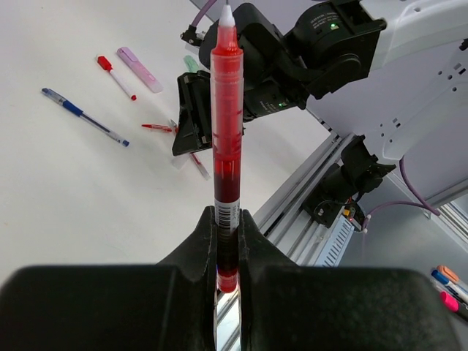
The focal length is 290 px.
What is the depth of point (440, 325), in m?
0.031
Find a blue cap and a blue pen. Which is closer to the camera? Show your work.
Blue cap: pixel (442, 279), depth ≈ 3.4 cm
Blue pen: pixel (49, 93), depth ≈ 42.9 cm
Comparison: 3.4 < 42.9
Closer to the camera: blue cap
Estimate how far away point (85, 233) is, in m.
0.349
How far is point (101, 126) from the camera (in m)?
0.442
